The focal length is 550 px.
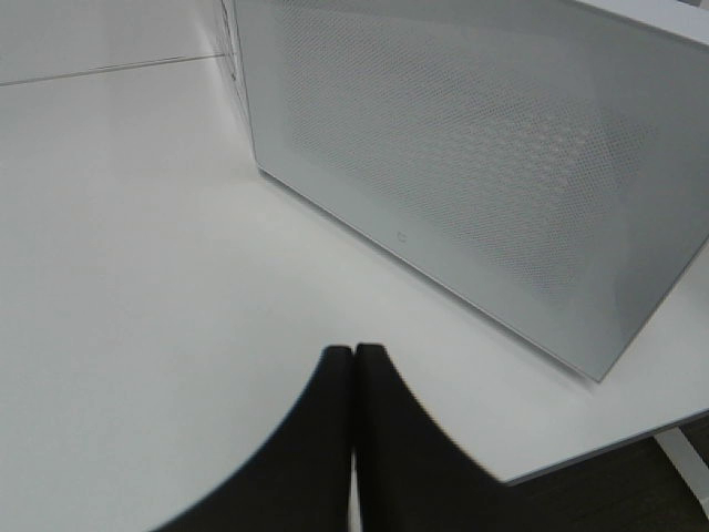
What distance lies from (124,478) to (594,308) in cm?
30.8

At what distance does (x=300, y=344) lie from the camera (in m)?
0.407

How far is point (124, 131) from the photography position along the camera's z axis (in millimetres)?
565

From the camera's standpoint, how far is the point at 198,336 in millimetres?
409

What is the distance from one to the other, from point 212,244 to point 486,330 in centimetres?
23.7

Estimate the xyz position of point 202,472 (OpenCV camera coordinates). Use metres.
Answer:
(-0.094, 0.145, 0.346)

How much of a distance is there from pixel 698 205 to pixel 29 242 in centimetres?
48.0

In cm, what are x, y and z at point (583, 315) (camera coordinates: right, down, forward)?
(14.5, 4.6, 34.6)

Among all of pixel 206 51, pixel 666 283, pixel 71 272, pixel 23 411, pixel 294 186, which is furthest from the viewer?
pixel 206 51

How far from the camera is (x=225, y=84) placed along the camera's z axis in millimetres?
624

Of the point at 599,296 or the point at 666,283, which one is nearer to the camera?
the point at 666,283

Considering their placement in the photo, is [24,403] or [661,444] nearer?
[24,403]

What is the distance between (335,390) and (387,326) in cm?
32.8

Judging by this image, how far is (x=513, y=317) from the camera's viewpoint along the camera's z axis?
1.302 feet

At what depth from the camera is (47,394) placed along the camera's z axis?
37.6cm

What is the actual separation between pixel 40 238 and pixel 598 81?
439 millimetres

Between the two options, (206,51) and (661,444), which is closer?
(206,51)

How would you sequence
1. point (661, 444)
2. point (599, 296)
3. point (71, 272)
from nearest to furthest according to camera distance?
point (599, 296)
point (71, 272)
point (661, 444)

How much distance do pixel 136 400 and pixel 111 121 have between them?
32.4 cm

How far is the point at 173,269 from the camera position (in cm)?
44.9

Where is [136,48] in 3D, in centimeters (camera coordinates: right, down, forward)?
(-26.2, -23.5, 66.9)

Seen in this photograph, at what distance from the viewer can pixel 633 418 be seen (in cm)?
37.8

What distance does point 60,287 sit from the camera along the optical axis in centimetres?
43.4
